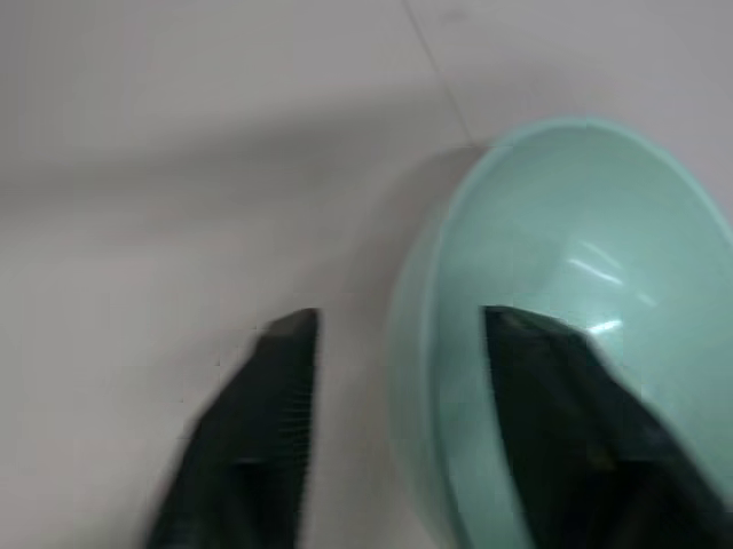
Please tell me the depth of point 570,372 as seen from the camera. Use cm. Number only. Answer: 6.9
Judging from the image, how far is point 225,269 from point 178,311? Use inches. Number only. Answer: 0.7
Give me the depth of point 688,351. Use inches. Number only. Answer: 6.4
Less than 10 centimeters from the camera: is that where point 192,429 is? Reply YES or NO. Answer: YES
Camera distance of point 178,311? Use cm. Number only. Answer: 11.7
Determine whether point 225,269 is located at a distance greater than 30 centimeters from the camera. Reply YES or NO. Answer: NO
